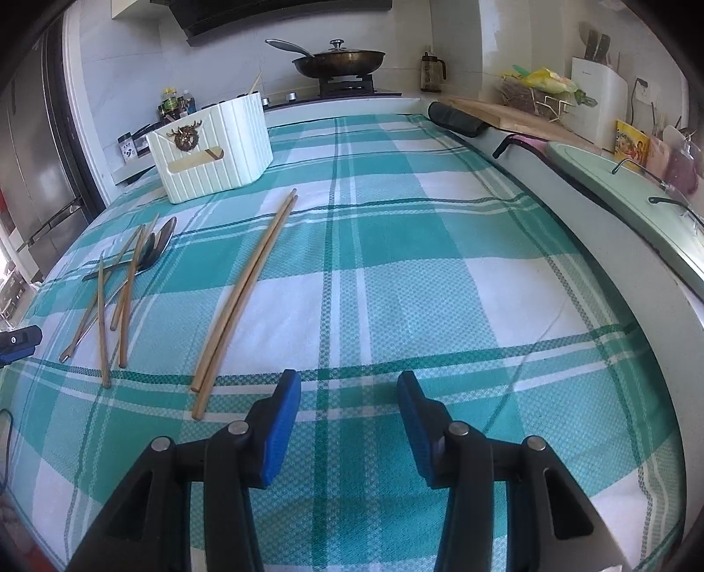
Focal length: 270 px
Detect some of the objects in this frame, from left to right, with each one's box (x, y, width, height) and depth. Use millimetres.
metal spoon: [59, 217, 117, 146]; 223 mm
wooden chopstick: [118, 213, 41, 156]; 187 mm
white plastic basket: [147, 93, 126, 111]; 275 mm
wooden chopstick: [191, 188, 105, 204]; 161 mm
gas stove: [263, 74, 139, 37]; 676 mm
wooden cutting board: [439, 96, 162, 58]; 249 mm

